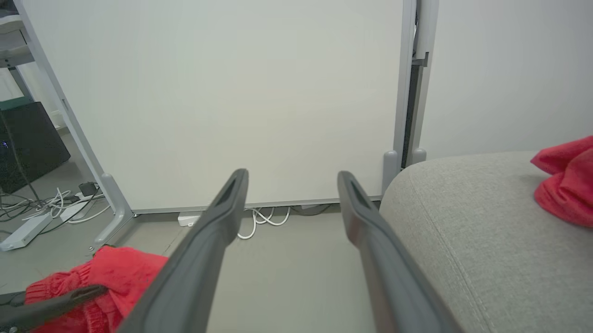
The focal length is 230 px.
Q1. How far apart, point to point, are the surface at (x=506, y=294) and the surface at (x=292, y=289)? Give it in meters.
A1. roughly 0.489 m

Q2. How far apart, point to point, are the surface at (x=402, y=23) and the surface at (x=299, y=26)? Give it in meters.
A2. roughly 0.238 m

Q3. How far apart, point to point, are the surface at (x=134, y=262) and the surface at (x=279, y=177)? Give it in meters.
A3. roughly 0.520 m

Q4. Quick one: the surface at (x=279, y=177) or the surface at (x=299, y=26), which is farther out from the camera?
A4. the surface at (x=279, y=177)

